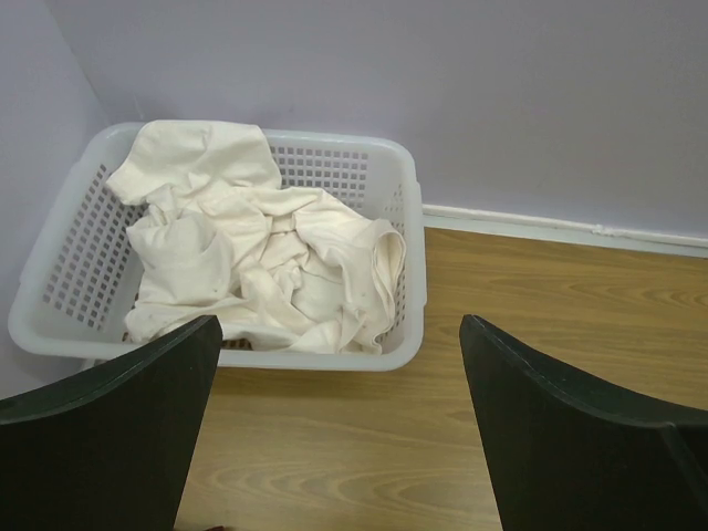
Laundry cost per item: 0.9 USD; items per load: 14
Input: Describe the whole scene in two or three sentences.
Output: A white plastic basket holding crumpled cream-white fabric sits in a corner against pale walls. The surface beneath it has a brown wood-grain look. Two dark gripper fingers reach in from the lower left and lower right.
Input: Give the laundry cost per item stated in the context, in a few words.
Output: 0.9 USD per item
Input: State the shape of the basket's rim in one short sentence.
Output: The rim is roughly rectangular with rounded corners.
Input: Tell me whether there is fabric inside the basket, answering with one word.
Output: Yes
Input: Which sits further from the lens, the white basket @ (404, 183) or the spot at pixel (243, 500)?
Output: the white basket @ (404, 183)
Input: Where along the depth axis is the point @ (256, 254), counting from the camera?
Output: 484 mm
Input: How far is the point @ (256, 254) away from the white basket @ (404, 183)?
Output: 181 mm
